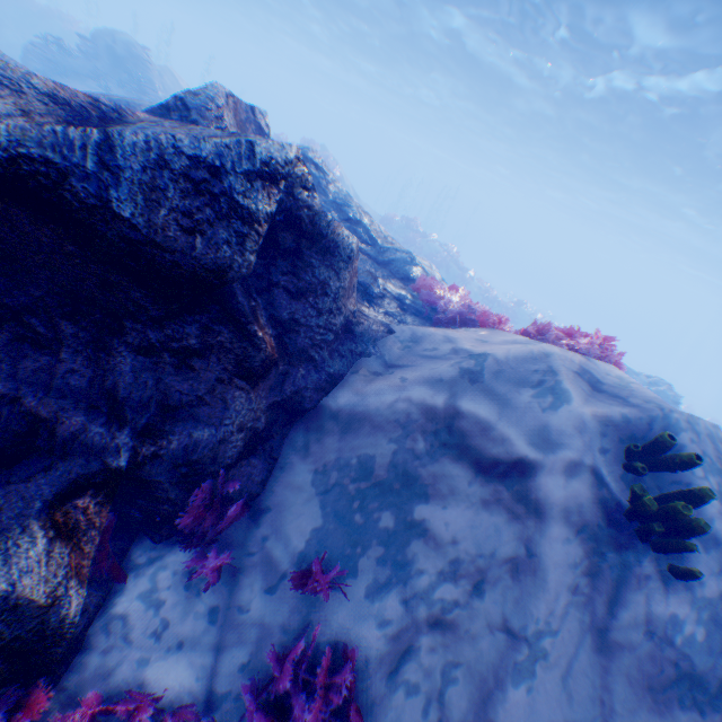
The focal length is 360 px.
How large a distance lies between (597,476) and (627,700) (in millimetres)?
1806

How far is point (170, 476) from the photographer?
3.15m

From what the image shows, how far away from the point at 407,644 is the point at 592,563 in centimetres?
187

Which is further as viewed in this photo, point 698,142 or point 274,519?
point 698,142

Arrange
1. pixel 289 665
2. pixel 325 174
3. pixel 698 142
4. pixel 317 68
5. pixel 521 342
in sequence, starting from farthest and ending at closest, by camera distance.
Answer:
pixel 317 68
pixel 698 142
pixel 325 174
pixel 521 342
pixel 289 665

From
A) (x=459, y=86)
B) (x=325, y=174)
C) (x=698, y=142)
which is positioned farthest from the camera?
(x=459, y=86)

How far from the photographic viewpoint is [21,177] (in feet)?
6.81

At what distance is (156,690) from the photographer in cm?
282

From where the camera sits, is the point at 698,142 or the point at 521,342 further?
the point at 698,142

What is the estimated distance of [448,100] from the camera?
31609 mm

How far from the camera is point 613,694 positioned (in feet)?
9.98

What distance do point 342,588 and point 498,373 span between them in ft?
9.37

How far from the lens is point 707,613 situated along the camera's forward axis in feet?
10.7

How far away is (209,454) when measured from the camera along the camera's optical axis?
11.0 feet

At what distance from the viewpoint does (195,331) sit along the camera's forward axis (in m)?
3.14

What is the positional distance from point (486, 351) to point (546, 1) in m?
17.9

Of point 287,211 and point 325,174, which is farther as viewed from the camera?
point 325,174

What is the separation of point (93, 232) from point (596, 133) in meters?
30.2

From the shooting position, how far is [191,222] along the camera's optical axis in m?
2.60

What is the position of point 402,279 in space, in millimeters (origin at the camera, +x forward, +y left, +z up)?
(6660, -760, 1509)

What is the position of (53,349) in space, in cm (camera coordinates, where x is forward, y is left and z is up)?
(285, 243, 9)

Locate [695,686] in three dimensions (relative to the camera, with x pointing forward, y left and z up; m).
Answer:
(3.13, -2.90, -2.82)

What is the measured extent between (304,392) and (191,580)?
2.09 metres
